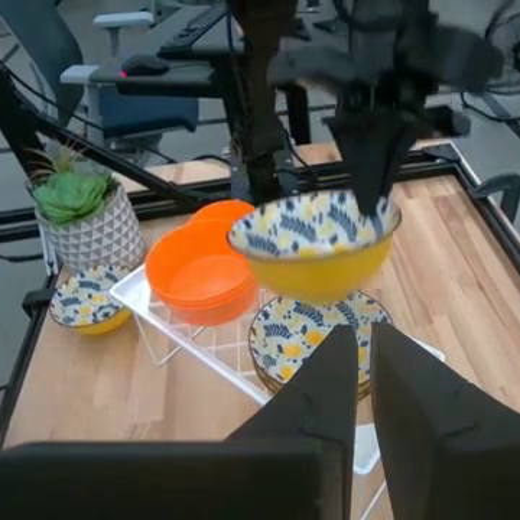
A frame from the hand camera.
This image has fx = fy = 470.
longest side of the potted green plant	0.178 meters.
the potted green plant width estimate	0.127 meters.
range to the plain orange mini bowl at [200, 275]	0.518 meters.
